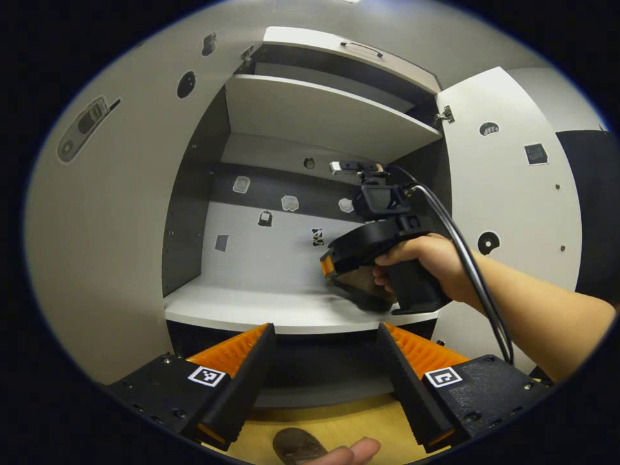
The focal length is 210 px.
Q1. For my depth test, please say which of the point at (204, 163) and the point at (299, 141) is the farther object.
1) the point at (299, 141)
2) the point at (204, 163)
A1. 1)

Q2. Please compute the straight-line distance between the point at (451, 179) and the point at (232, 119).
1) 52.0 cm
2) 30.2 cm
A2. 1)

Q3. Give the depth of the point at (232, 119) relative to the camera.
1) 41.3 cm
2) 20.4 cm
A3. 1)

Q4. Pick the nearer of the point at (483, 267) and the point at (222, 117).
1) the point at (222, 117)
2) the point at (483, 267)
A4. 2)

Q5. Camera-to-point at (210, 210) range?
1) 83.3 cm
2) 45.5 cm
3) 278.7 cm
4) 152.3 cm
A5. 2)

